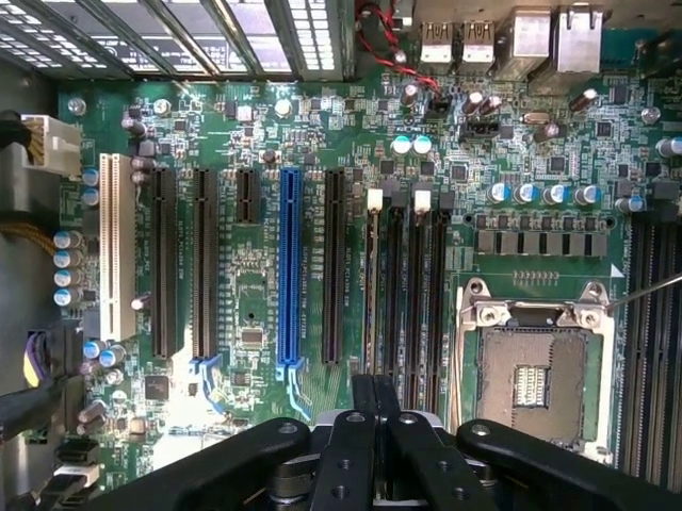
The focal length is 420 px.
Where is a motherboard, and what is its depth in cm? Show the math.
Position in the image: (292, 238)
Edge pixels: (66, 286), (629, 263)
Apparent span = √((629 - 66)² + (286 - 263)²) = 563 px
Actual span ≈ 27.0 cm
Depth = focal length · actual span / apparent span = 420 · 27.0 / 563 = 20.1 cm
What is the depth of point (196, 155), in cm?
20.1
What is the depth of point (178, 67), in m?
0.188
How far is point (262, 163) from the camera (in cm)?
20.1
